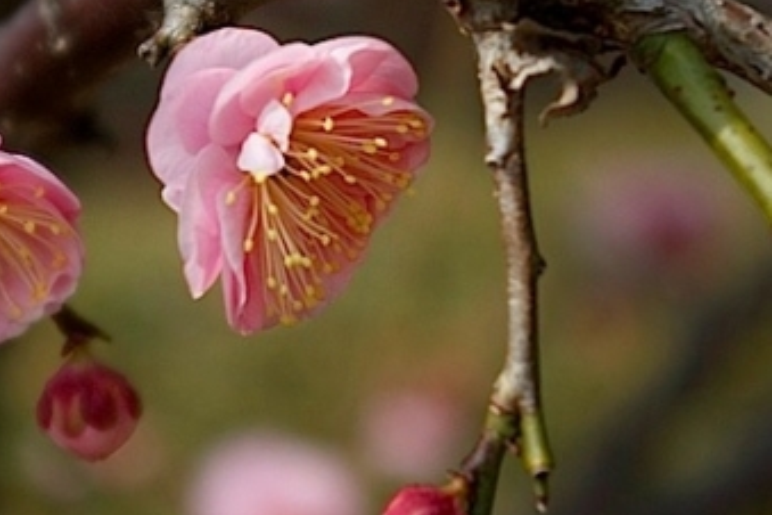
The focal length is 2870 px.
<question>Before I do anything, I need to know how wide the pink plum blossom at [283, 165] is. Answer in inches. Digits only.</question>
<answer>1</answer>
<question>Give me the depth of the pink plum blossom at [283, 165]. Answer in inches. Digits only.</question>
<answer>10</answer>
